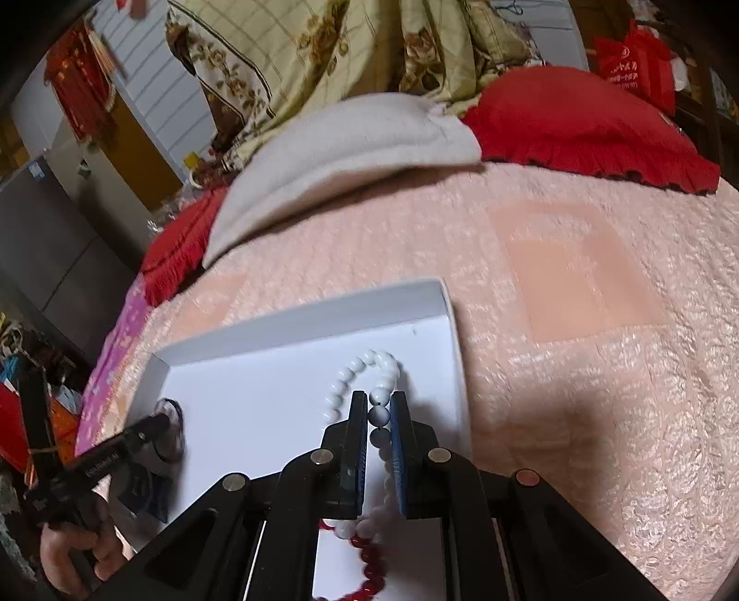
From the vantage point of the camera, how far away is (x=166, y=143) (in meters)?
0.815

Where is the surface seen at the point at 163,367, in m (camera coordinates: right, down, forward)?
(-0.255, 0.047, 0.280)

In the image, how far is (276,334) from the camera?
209 millimetres

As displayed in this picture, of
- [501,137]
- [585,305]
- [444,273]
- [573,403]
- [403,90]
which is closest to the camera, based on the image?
[573,403]

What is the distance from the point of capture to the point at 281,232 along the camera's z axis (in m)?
0.362

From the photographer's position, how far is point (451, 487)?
0.203 feet

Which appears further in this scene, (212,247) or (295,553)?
(212,247)

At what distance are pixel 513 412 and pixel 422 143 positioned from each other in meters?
0.262

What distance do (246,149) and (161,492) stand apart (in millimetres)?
860

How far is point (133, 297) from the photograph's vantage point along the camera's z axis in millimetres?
615

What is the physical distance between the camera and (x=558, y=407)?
0.374ft

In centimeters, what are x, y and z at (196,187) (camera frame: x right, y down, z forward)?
(-58.5, -47.2, 73.4)

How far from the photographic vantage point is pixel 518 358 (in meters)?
0.139

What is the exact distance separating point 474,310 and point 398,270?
7.5 centimetres

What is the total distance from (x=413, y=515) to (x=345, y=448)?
0.030m

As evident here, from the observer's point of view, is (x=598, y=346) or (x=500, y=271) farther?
(x=500, y=271)

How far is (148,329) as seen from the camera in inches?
16.53
